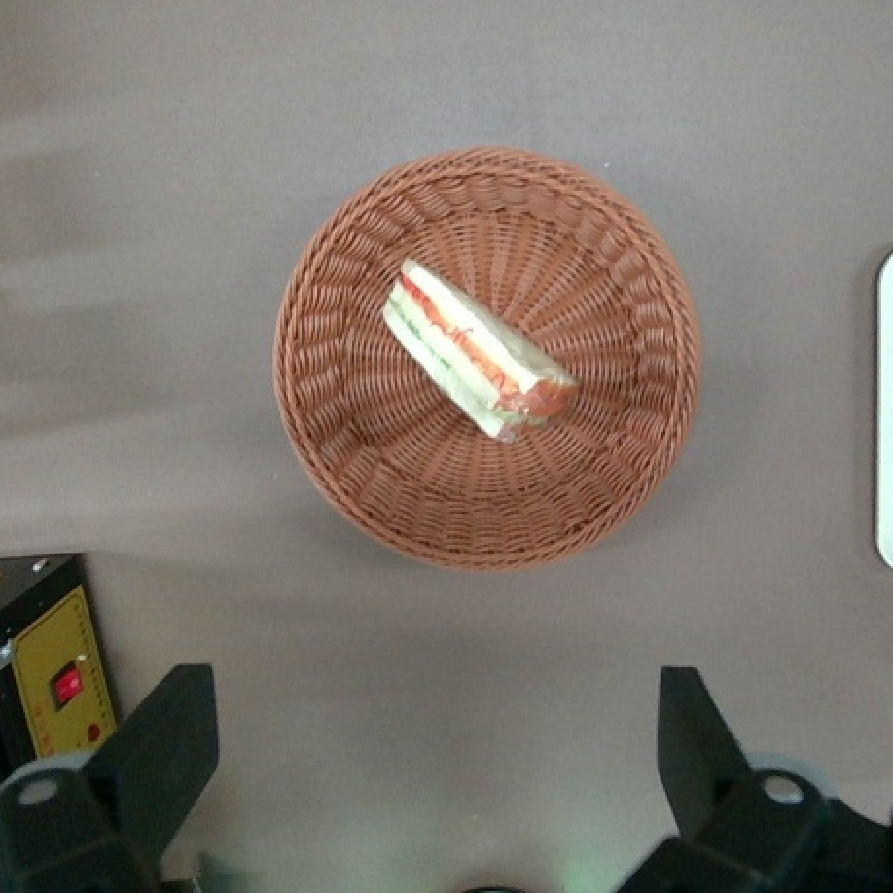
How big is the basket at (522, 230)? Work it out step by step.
Real size ≈ 29.1 cm
Opposite edges: (275, 358), (699, 358)
Size in the image = 699 − 275 = 424 px
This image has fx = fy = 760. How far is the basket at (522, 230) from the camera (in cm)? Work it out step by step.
Distance = focal length × real size ÷ size in the image = 760 × 29.1 ÷ 424 = 52.2 cm
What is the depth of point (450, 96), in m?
0.53
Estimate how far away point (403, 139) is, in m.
0.54
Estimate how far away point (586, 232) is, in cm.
52.4
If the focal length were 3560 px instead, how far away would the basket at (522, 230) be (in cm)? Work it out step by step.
Distance = focal length × real size ÷ size in the image = 3560 × 29.1 ÷ 424 = 244.3 cm
